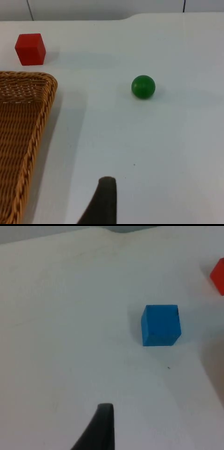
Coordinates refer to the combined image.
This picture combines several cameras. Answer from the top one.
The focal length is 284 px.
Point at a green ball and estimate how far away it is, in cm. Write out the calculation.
Location: (143, 87)
Edge pixels: (131, 87), (155, 87)
Size in pixels = 155 − 131 = 24 px
True size ≈ 4.4 cm
Distance from the camera = focal length × true size / size in pixels = 284 × 4.4 / 24 = 52.1 cm
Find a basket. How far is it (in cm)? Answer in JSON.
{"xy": [44, 107], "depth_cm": 45.9}
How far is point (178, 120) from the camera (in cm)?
49.8
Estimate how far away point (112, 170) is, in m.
0.444
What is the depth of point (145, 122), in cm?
50.1
